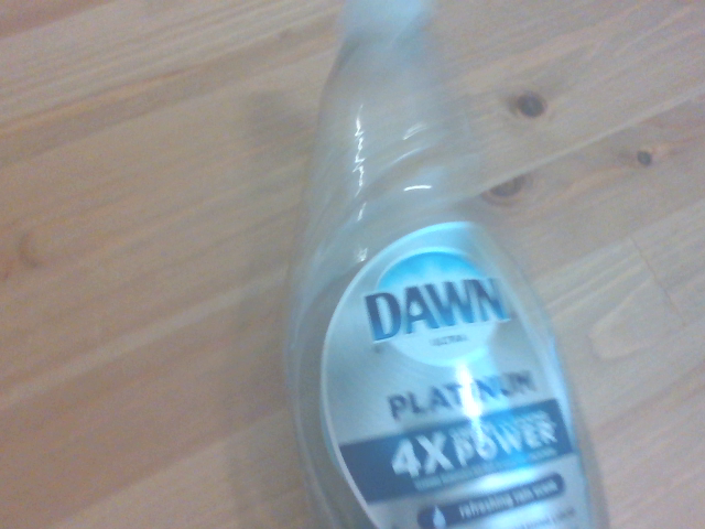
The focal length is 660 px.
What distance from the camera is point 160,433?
26.1cm

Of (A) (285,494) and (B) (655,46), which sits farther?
(B) (655,46)

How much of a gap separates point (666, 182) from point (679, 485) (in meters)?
0.140

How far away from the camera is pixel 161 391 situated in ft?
0.873

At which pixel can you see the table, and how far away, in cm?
[132, 220], 28.5 cm

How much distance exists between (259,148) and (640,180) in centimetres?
18.1

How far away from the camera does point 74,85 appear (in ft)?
0.986

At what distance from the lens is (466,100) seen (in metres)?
0.322

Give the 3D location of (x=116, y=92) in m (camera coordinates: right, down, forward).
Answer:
(-0.105, -0.081, 0.302)

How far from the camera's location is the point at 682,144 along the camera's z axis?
331 millimetres

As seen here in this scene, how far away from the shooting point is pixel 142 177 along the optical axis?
29.2cm

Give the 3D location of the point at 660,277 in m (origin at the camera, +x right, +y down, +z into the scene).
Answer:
(0.142, 0.002, 0.308)

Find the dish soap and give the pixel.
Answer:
(431,331)

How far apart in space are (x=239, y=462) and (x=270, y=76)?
175 millimetres

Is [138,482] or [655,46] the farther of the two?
[655,46]

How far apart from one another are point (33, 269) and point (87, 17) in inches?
4.86

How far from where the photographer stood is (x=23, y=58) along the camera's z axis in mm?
301

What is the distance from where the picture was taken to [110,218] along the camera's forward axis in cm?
28.4
